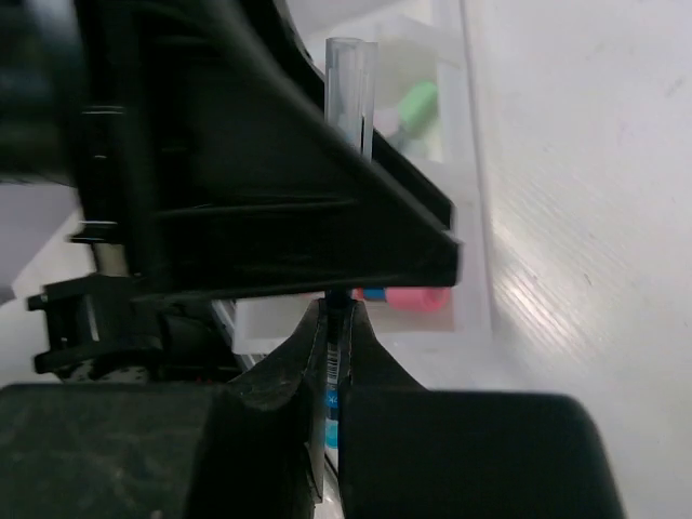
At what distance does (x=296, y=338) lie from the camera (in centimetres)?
10.4

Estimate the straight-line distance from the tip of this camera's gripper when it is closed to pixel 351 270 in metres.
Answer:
0.033

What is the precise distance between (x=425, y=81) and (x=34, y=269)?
0.572 metres

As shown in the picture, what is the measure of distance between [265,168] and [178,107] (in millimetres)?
26

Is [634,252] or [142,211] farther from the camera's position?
[634,252]

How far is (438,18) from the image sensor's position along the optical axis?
13.71 inches

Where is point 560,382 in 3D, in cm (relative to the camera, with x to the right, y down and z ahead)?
(14.0, 8.6, 28.8)

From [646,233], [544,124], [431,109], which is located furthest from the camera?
[431,109]

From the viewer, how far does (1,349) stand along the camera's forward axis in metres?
0.273

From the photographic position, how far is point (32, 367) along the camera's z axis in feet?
0.898

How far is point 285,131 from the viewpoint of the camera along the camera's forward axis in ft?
0.360

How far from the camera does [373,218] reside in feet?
0.384

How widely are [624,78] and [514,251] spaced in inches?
6.14

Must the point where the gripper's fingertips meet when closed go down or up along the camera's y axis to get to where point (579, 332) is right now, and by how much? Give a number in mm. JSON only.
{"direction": "down", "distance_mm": 33}

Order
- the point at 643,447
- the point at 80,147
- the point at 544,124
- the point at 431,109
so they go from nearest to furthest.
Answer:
the point at 80,147
the point at 643,447
the point at 544,124
the point at 431,109

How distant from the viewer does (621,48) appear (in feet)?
1.066

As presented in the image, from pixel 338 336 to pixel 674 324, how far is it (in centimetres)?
26.5

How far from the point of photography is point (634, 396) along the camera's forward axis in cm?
26.8

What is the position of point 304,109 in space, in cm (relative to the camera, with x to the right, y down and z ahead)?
(-1.3, -3.8, 10.9)

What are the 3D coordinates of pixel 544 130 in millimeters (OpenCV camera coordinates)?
(150, -100, 334)

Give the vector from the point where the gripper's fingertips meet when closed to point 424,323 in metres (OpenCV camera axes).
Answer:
(0.059, 0.033, 0.182)

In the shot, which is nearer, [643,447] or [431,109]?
[643,447]

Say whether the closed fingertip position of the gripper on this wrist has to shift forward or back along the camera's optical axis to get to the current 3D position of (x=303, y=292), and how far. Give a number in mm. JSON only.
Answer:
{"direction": "back", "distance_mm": 28}

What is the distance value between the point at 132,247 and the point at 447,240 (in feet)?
0.279

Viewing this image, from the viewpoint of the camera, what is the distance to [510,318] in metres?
0.311

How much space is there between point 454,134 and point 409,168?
0.656ft

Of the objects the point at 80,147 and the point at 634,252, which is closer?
the point at 80,147
